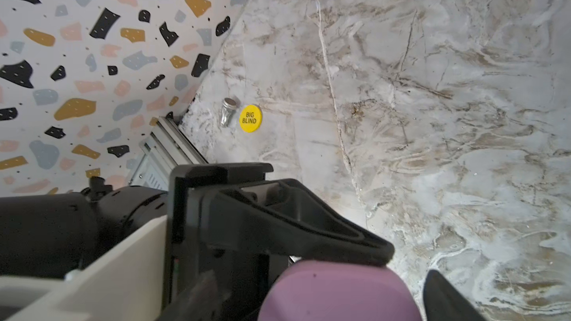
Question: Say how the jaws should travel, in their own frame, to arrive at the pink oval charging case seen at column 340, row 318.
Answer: 6 mm to the right, 1 mm down, 10 mm back

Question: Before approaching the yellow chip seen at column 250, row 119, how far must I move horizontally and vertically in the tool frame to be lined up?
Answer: 137 mm to the left, 112 mm down

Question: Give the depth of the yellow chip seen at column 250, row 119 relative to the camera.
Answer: 505 mm

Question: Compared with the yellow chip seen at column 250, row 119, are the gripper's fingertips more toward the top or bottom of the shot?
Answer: bottom

